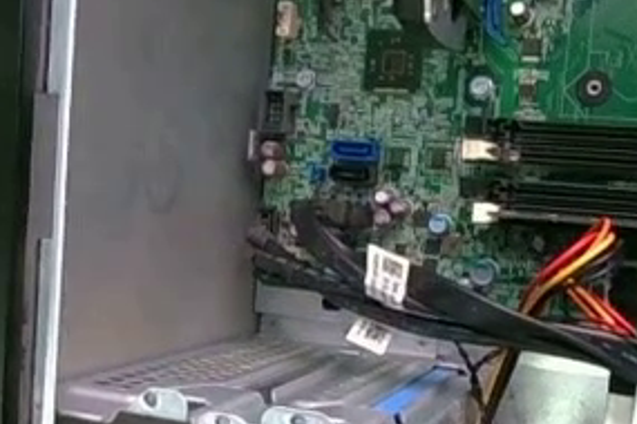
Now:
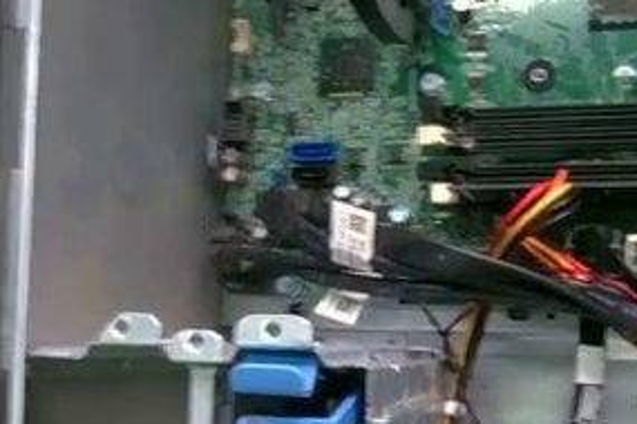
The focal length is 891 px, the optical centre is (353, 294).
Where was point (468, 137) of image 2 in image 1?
[514, 151]
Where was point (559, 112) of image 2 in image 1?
[611, 132]
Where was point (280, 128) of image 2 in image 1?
[321, 119]
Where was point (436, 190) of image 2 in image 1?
[477, 209]
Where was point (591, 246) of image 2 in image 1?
[630, 292]
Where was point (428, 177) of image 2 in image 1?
[469, 192]
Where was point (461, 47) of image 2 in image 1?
[515, 52]
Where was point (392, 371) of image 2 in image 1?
out of view
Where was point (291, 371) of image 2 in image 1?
out of view
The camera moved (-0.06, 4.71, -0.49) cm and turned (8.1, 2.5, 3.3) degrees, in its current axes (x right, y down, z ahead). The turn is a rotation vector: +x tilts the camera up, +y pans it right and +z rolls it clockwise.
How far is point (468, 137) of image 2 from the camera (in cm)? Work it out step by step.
Same point in image 1: (514, 151)
Lens distortion: small
Corrected for the turn = (514, 151) rotated by (-8.1, -2.5, -3.3) degrees = (468, 271)
Disparity in y = 271 - 137 = 134 px
Pixels from centre = 271 - 294 = -23 px
Depth = (focal length * move down - pixels from centre * move ahead) / disparity = (891 * 4.71 - (-23) * (-0.49)) / 134 = (4196.61 - 11.27) / 134 = 4185.34 / 134 = 31.2 cm
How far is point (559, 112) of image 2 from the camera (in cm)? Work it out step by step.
Same point in image 1: (611, 132)
Lens distortion: small
Corrected for the turn = (611, 132) rotated by (-8.1, -2.5, -3.3) degrees = (560, 248)
Disparity in y = 248 - 112 = 136 px
Pixels from centre = 248 - 294 = -46 px
Depth = (focal length * move down - pixels from centre * move ahead) / disparity = (891 * 4.71 - (-46) * (-0.49)) / 136 = (4196.61 - 22.54) / 136 = 4174.07 / 136 = 30.7 cm
